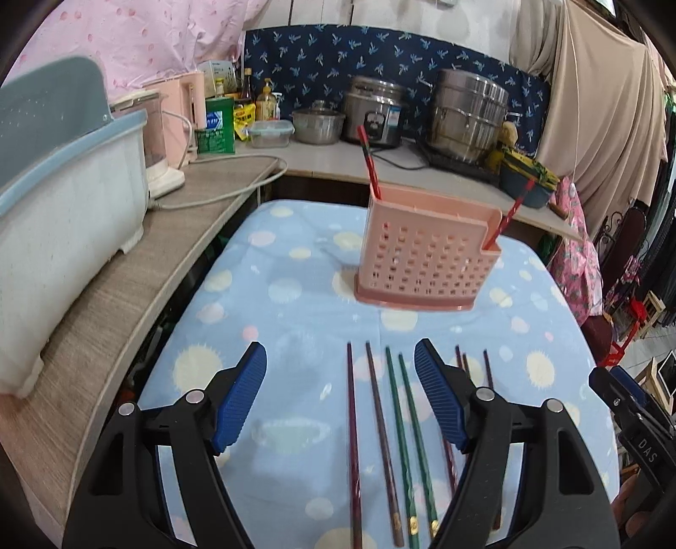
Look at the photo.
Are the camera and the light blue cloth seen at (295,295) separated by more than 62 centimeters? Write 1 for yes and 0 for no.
0
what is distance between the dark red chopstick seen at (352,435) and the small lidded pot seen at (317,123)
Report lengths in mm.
~847 millimeters.
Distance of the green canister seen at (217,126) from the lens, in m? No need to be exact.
~0.57 meters.
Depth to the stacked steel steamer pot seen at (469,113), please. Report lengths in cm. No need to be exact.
~63 centimeters.
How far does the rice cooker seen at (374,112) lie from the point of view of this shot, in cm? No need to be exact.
~75 centimeters.
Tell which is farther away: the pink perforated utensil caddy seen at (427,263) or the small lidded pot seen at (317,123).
The small lidded pot.
